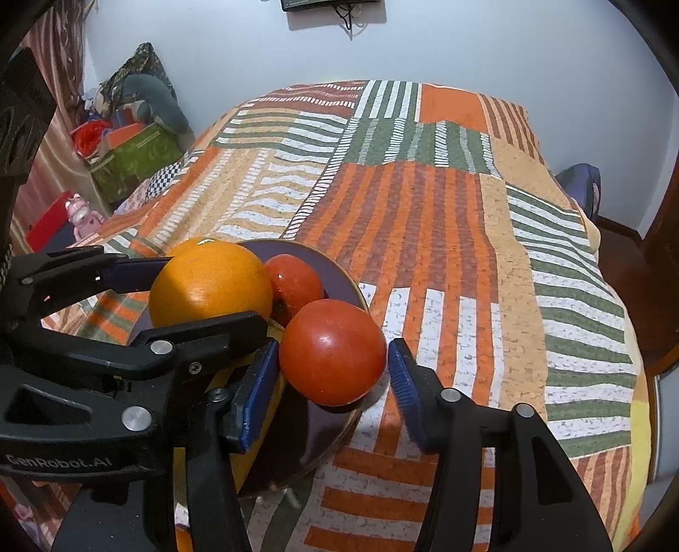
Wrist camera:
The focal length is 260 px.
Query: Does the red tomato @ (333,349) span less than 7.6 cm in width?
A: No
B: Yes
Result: B: Yes
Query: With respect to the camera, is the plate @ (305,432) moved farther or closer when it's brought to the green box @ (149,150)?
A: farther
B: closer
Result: A: farther
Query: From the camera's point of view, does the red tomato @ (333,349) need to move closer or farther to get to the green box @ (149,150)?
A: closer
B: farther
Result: B: farther
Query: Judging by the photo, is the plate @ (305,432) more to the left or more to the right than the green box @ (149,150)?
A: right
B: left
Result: A: right
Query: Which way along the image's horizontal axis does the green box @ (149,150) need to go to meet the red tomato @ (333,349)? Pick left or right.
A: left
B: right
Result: B: right
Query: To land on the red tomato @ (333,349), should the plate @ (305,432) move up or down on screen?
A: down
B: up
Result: B: up
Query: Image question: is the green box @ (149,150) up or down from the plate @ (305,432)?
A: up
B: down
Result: A: up
